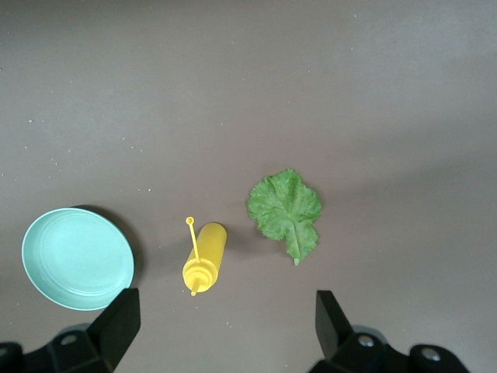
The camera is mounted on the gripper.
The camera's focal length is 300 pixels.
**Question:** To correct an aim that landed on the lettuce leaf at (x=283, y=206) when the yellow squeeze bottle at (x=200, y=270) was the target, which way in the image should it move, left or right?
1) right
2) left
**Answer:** 2

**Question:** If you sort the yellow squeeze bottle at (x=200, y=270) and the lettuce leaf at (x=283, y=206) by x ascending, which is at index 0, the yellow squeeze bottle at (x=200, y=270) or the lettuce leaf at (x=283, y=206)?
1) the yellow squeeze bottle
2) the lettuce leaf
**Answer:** 1

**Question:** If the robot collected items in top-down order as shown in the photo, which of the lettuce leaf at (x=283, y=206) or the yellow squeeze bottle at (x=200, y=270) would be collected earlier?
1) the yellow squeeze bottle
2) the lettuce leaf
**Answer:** 2

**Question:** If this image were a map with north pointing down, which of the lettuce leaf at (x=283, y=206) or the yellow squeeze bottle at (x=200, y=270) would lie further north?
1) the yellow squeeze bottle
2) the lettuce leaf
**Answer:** 1

